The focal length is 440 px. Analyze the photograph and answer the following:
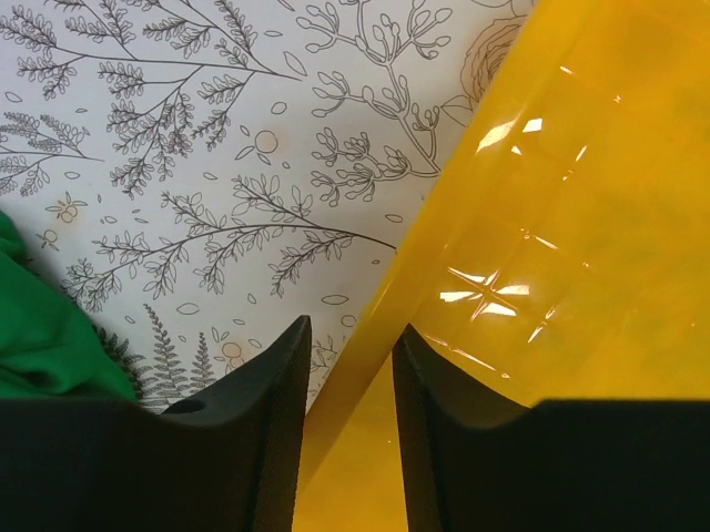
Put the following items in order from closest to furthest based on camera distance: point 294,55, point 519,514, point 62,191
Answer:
1. point 519,514
2. point 294,55
3. point 62,191

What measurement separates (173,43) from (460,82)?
0.11 meters

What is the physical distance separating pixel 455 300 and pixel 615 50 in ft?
0.35

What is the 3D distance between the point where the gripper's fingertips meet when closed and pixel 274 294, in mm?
52

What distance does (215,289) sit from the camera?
190 mm

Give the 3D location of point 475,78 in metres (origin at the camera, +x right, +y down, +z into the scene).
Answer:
(0.044, -0.070, 0.158)

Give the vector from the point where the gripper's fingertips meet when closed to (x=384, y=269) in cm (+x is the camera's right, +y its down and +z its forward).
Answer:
(1.3, -2.0, 3.2)

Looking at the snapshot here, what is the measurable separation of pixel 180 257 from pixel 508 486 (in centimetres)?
17.5

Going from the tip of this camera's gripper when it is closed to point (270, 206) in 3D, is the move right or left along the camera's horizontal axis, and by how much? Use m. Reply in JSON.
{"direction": "left", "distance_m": 0.033}

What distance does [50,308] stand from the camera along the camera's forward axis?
0.605 feet

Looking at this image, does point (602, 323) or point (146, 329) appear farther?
point (146, 329)

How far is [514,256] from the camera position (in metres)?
0.17

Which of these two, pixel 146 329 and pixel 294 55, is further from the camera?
pixel 146 329

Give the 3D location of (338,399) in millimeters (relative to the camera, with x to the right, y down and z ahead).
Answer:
(-5, 38, 129)

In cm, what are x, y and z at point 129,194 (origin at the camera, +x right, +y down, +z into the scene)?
(-9.5, -3.2, 18.2)

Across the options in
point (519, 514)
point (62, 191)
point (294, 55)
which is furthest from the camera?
point (62, 191)

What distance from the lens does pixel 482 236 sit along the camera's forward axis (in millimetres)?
171

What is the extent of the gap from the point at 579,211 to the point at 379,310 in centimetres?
9.6

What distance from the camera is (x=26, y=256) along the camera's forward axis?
0.20 m

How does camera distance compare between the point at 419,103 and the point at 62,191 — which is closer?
the point at 419,103

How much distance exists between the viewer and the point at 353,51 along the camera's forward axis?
159mm

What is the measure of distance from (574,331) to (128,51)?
8.26 inches

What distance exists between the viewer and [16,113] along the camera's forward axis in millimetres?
178

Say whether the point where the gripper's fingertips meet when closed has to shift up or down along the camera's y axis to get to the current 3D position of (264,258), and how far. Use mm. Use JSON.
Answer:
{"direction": "up", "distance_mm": 24}

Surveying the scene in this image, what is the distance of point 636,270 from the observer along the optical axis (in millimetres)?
169

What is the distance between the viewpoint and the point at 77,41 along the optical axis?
0.17 metres
